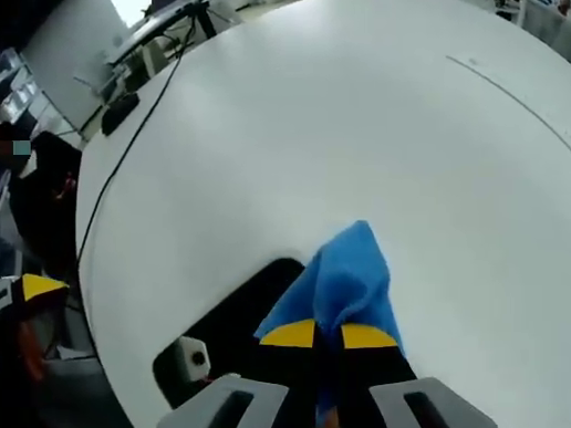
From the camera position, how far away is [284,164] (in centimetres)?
18.8

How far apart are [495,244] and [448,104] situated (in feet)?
0.489

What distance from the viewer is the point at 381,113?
0.187m

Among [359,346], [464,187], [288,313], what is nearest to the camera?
[359,346]

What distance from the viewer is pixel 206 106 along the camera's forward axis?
262 millimetres

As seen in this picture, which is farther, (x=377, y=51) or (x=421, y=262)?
(x=377, y=51)

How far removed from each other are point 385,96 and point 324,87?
2.56 inches

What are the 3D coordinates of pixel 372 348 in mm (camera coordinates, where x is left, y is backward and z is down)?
(-32, -74, 52)

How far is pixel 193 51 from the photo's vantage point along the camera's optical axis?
40.6 centimetres

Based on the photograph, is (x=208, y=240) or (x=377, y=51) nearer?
(x=208, y=240)

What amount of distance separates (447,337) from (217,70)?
0.422 metres

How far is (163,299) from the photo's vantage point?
167 millimetres

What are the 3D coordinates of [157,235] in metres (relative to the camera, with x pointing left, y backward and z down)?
(0.121, -0.195, 0.019)

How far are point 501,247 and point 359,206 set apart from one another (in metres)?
0.115

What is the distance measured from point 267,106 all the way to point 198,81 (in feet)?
0.573

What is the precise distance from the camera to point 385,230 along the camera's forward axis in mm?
144

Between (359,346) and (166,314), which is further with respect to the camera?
(166,314)

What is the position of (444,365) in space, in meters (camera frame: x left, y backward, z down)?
(-0.094, -0.096, 0.095)

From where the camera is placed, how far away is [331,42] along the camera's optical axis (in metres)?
0.269

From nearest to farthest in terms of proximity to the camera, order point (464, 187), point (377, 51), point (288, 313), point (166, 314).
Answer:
point (288, 313) < point (464, 187) < point (166, 314) < point (377, 51)

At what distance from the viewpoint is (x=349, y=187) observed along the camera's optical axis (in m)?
0.164

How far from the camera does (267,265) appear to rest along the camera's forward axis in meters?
0.151
